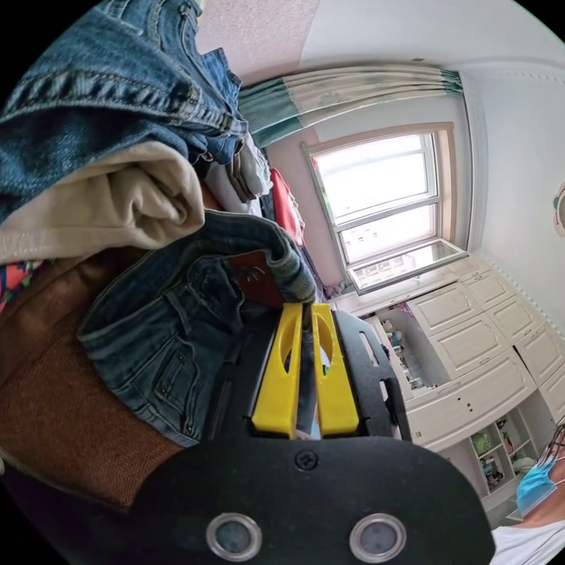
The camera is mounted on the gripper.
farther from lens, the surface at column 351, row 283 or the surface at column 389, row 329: The surface at column 351, row 283
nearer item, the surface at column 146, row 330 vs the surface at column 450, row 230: The surface at column 146, row 330
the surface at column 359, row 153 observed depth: 3.15 m
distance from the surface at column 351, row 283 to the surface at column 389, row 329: 1.38 m
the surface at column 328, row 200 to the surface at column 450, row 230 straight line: 2.89 m
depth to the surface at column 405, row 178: 3.42 m
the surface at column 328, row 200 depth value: 3.61 m
